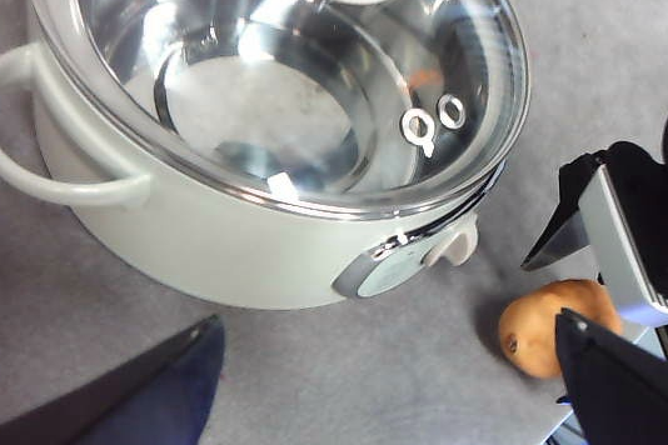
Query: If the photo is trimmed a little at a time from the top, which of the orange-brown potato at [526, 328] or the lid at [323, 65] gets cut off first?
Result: the lid
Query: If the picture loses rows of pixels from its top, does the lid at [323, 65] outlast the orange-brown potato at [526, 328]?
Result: no
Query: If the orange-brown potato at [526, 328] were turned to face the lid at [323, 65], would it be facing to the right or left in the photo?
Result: left
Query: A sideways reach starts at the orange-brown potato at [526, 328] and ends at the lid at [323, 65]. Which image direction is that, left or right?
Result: left
